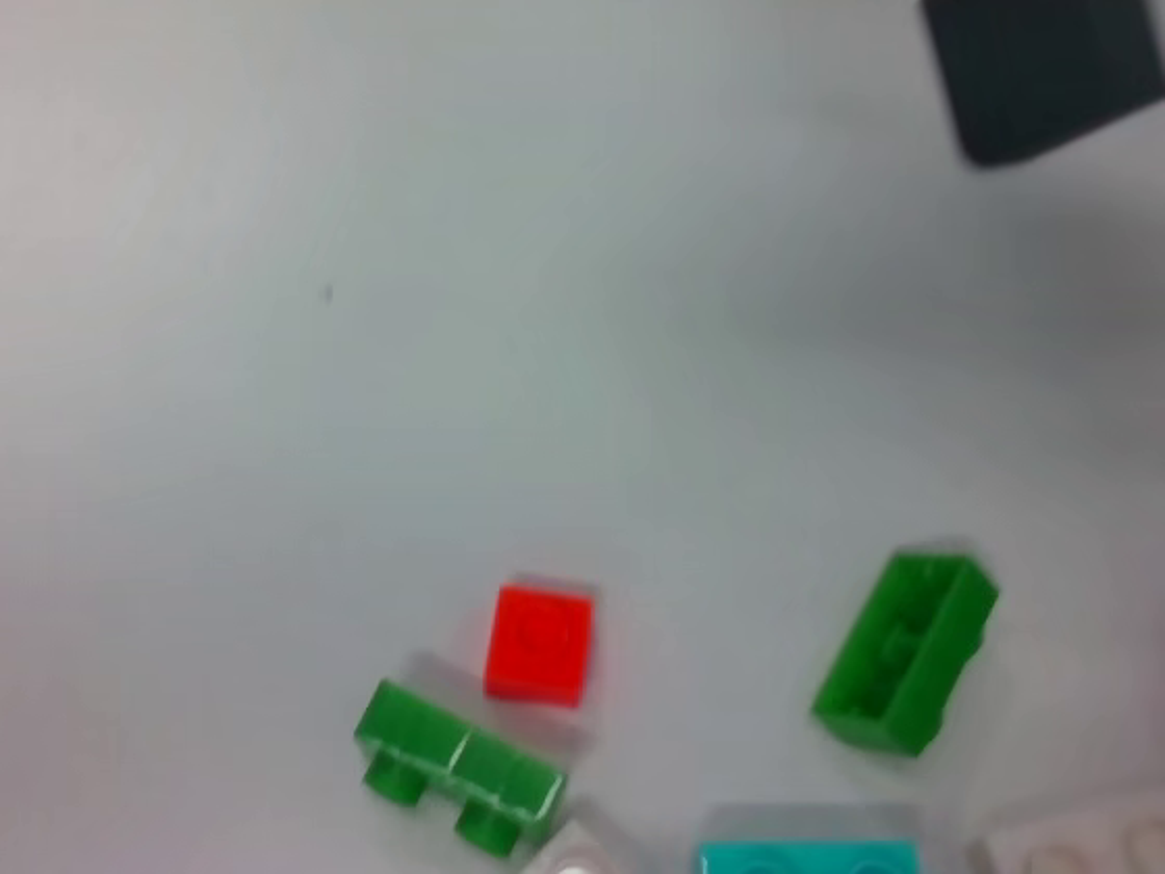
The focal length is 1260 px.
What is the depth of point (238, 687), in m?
0.205
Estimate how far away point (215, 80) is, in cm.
26.2
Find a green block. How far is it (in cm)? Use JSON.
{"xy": [918, 633], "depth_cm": 19.8}
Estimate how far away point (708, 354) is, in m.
0.233
